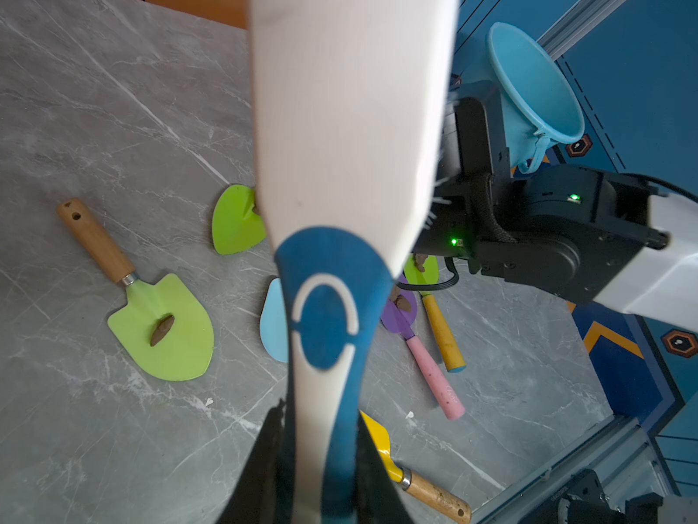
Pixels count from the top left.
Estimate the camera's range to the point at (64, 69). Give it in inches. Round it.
12 in.
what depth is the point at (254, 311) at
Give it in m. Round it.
0.33 m.
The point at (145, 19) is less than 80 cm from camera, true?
Yes.
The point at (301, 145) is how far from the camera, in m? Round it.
0.05 m.
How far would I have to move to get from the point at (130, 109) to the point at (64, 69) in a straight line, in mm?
76 mm.
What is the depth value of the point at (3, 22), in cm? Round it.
28 cm.
